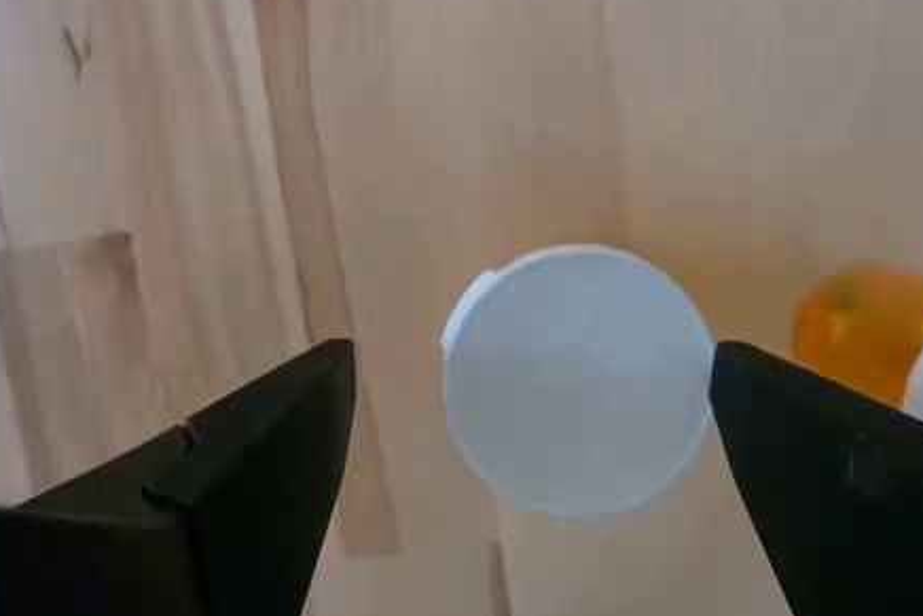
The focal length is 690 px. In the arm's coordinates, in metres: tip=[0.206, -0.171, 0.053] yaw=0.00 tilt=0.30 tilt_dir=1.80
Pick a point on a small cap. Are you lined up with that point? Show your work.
Small cap: pixel (576, 337)
Spot straight below the gripper: (548, 374)
Offset right in the picture ≈ 0.004 m
Offset up in the picture ≈ 0.006 m
Picture right, in the arm's axes = (cos(yaw), sin(yaw)) = (cos(0.00), sin(0.00)) = (1.000, 0.000)
Picture up, in the arm's axes = (-sin(yaw), cos(yaw)) = (0.000, 1.000)
Move = offset right * picture right + offset up * picture up = 0.004 * (1.000, 0.000) + 0.006 * (0.000, 1.000) = (0.004, 0.006) m
Target = tip + move = (0.206, -0.171) + (0.004, 0.006) = (0.210, -0.165) m
Distance to move = sqrt(0.004^2 + 0.006^2) = 0.007 m
Lined up (within 0.02 m)? 0.007 < 0.02, so yes
